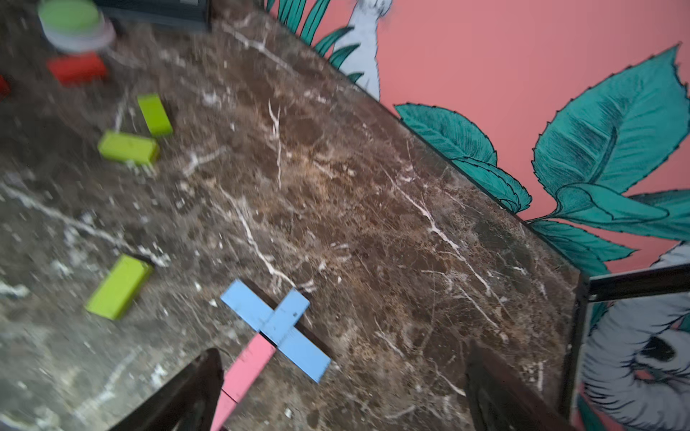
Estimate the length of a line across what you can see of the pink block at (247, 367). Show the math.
True size ≈ 3.0 cm
Edges: (236, 359), (258, 375)
Apparent size = √((258 − 236)² + (375 − 359)²) = 27 px
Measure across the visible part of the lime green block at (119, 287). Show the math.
True size ≈ 3.6 cm
Edges: (105, 278), (133, 297)
Apparent size = √((133 − 105)² + (297 − 278)²) = 34 px
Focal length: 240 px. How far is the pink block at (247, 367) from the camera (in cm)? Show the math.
Depth = focal length × true size / apparent size = 240 × 3.0 / 27 = 26.7 cm
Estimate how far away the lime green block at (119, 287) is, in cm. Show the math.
Depth = focal length × true size / apparent size = 240 × 3.6 / 34 = 25.4 cm
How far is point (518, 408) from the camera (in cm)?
6.7
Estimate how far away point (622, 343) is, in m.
0.404
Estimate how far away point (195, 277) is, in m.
0.304
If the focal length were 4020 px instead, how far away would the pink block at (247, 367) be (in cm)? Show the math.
Depth = focal length × true size / apparent size = 4020 × 3.0 / 27 = 446.7 cm
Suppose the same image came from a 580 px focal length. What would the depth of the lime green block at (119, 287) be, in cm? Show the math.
Depth = focal length × true size / apparent size = 580 × 3.6 / 34 = 61.4 cm
